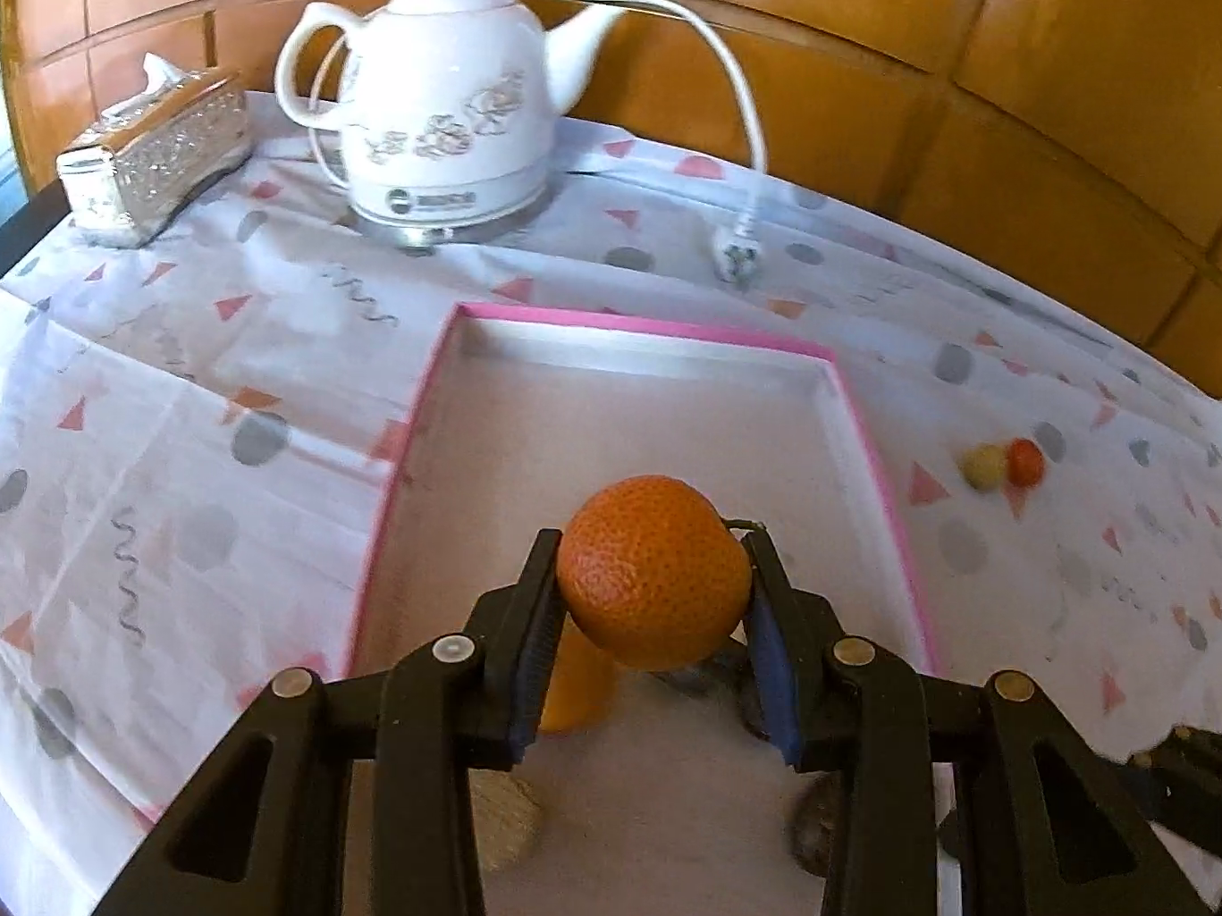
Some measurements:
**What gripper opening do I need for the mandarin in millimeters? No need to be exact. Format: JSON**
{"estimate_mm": 34}

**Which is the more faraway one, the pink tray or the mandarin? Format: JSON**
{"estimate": "pink tray"}

